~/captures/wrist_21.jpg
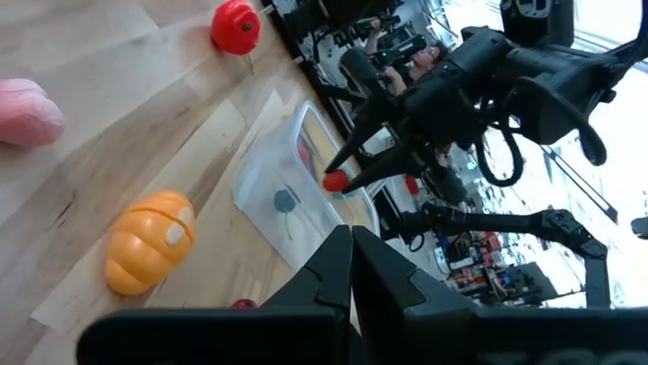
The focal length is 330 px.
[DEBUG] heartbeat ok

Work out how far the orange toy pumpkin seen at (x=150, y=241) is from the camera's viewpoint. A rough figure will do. Maybe 18 cm.
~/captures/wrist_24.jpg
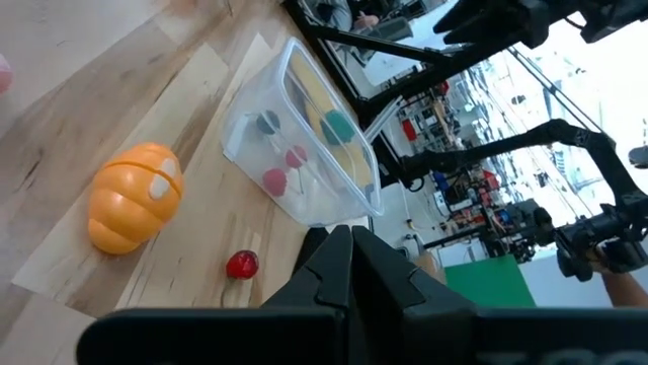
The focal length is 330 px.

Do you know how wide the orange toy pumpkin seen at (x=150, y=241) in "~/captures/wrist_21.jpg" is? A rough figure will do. Looks like 4 cm.
